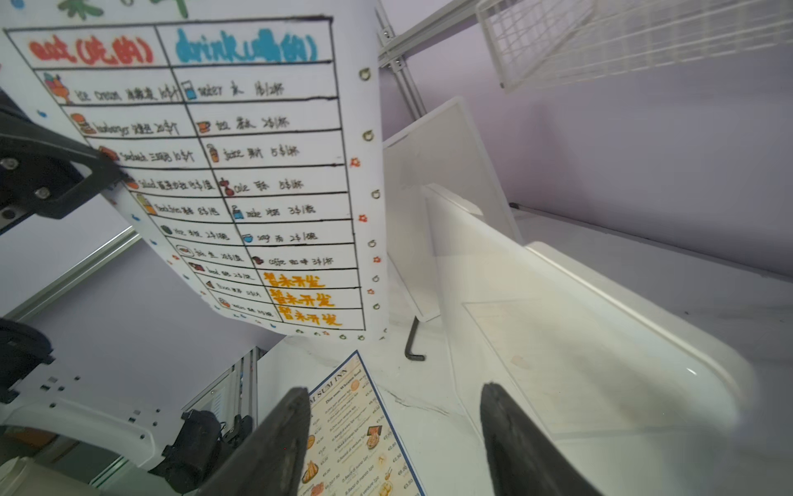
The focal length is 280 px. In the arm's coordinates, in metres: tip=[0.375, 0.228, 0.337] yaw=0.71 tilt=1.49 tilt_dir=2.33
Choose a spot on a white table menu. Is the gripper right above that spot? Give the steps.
White table menu: pixel (240, 172)
Where the gripper would land: below the image
Error right in the image ≈ -0.063 m
Error up in the image ≈ 0.104 m
Image right, in the arm's axes = (cos(yaw), sin(yaw)) = (cos(0.71), sin(0.71)) = (0.758, 0.652)
Image up, in the arm's axes = (-sin(yaw), cos(yaw)) = (-0.652, 0.758)
Move = error right · image right + error up · image up = -0.063 · (0.758, 0.652) + 0.104 · (-0.652, 0.758) = (-0.116, 0.038) m
Target = tip + move = (0.375, 0.228) + (-0.116, 0.038) = (0.259, 0.266) m
Length of the move = √((-0.116)² + 0.038²) = 0.122 m
Lined up (within 0.02 m)? 0.122 ≥ 0.02, so no
